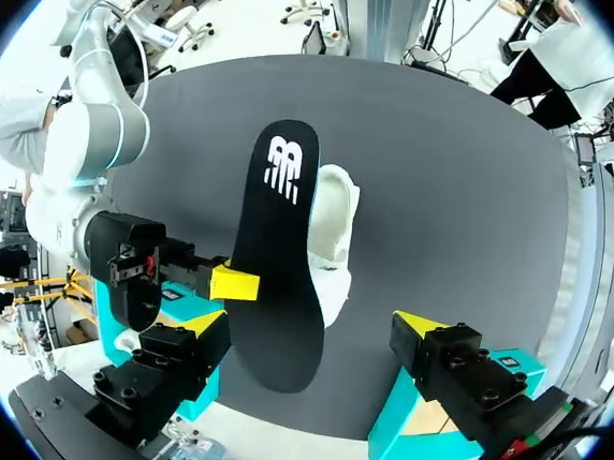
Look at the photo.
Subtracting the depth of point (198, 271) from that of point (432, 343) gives -3.9 inches.
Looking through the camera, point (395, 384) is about 15.4 inches away.
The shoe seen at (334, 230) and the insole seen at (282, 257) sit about 7.0 inches from each other.
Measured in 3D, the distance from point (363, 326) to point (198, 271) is 14.4 inches.
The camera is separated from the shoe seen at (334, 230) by 13.6 inches.
